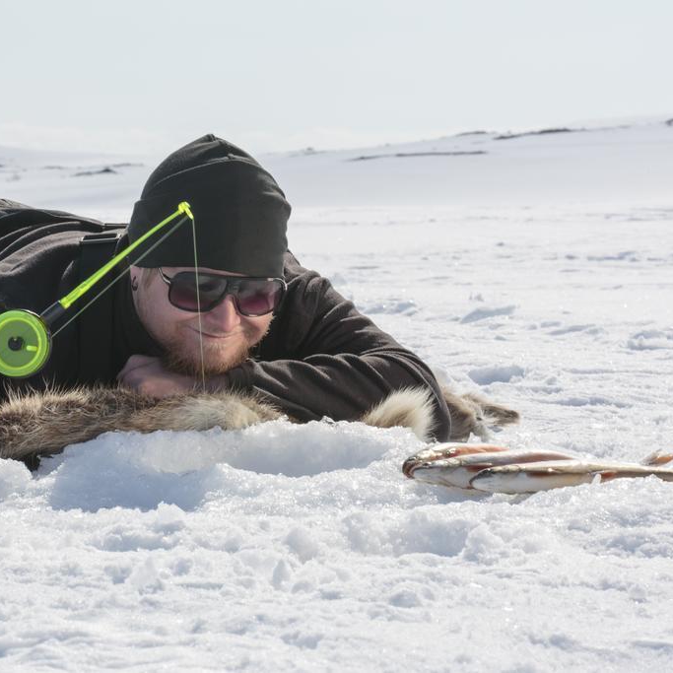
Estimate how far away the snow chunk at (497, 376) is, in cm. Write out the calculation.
Endpoints: (469, 377), (526, 371)
Actual size ≈ 24.8 cm
Apparent size = √((526 - 469)² + (377 - 371)²) = 57 px
Focal length ≈ 1110 px
Depth = focal length · actual size / apparent size = 1110 · 24.8 / 57 = 482.9 cm
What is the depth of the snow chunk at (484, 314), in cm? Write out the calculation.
Endpoints: (460, 319), (516, 308)
Actual size ≈ 33.9 cm
Apparent size = √((516 - 460)² + (319 - 308)²) = 57 px
Depth = focal length · actual size / apparent size = 1110 · 33.9 / 57 = 660.2 cm
